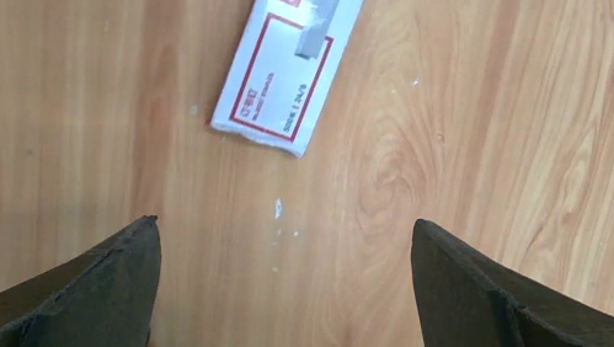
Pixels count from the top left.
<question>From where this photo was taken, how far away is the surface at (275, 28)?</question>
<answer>About 0.197 m from the camera.</answer>
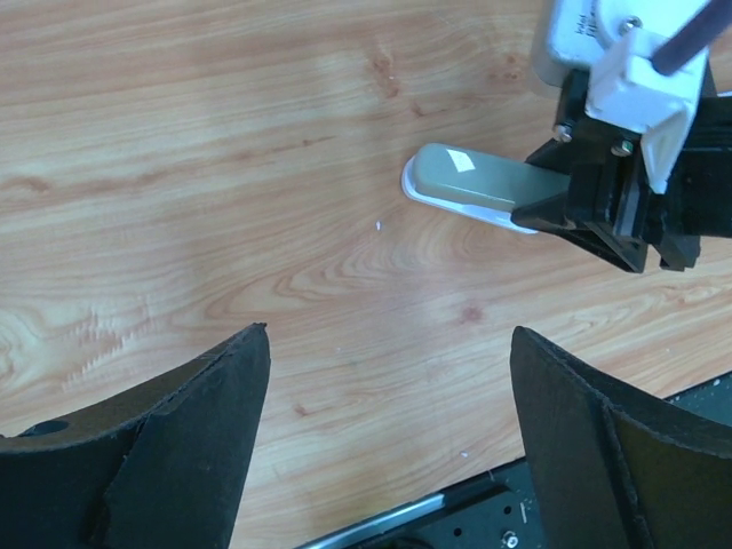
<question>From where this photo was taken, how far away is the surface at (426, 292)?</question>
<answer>About 0.333 m from the camera.</answer>
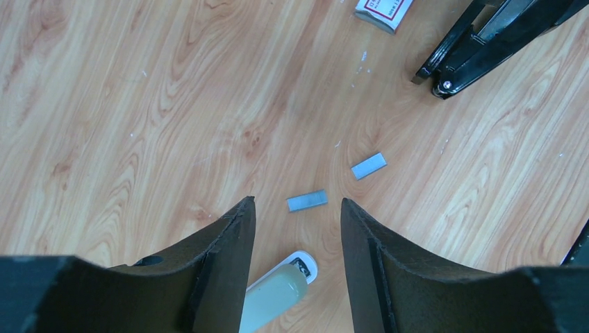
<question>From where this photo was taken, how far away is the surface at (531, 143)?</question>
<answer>About 0.235 m from the camera.</answer>
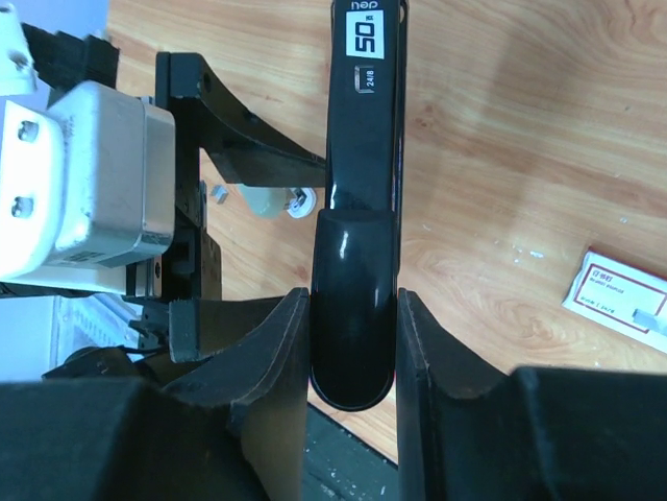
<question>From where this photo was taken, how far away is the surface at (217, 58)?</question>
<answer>About 0.427 m from the camera.</answer>
